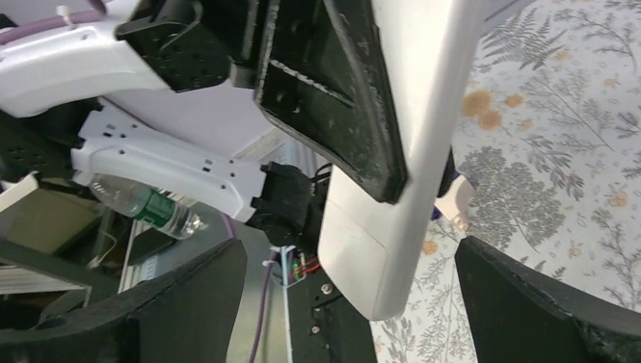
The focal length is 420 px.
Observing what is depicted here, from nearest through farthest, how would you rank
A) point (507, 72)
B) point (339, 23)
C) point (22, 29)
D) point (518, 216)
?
point (339, 23)
point (22, 29)
point (518, 216)
point (507, 72)

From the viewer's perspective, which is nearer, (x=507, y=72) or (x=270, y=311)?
(x=507, y=72)

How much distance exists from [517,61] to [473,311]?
526 mm

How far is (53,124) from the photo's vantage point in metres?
0.425

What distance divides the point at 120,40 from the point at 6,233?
235.9 cm

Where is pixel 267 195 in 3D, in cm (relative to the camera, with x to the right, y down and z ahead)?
(-6.2, 1.8, 50.6)

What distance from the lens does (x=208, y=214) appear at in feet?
2.793

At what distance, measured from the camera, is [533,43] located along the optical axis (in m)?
0.550

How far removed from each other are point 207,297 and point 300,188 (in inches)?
16.30

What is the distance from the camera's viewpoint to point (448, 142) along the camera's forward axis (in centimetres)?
13.8

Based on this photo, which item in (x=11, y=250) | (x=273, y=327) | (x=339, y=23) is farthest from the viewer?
(x=11, y=250)

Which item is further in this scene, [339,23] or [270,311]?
[270,311]

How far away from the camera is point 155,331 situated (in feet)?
0.277

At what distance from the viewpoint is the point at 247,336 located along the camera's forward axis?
61.2cm

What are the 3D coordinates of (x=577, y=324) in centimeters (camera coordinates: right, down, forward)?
(4.4, 2.4, 6.7)

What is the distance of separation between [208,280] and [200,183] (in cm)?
38.2

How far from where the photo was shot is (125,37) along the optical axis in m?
0.290

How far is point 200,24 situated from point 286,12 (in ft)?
0.363

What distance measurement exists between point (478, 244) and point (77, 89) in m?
0.350

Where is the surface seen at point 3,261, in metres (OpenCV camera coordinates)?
(-1.473, 0.375, 2.036)

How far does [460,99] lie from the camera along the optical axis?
5.27 inches

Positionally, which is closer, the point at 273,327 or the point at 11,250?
the point at 273,327

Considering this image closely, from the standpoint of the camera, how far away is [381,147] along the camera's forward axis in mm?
138
